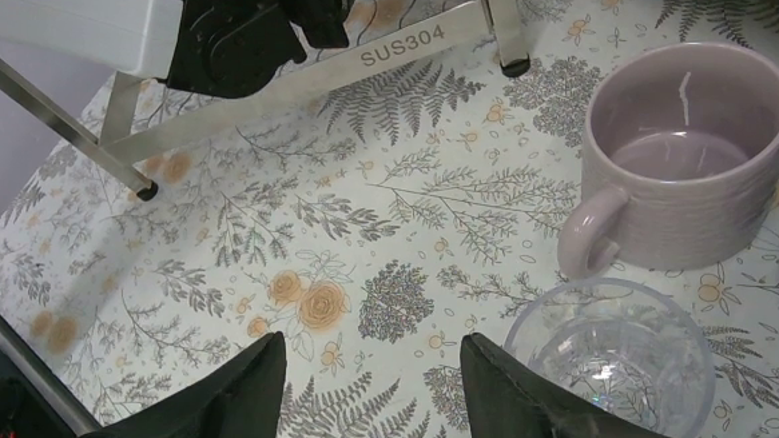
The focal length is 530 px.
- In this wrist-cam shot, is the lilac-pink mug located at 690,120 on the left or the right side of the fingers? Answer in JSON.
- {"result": "right"}
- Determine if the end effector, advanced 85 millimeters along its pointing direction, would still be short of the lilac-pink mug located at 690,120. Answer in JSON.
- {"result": true}
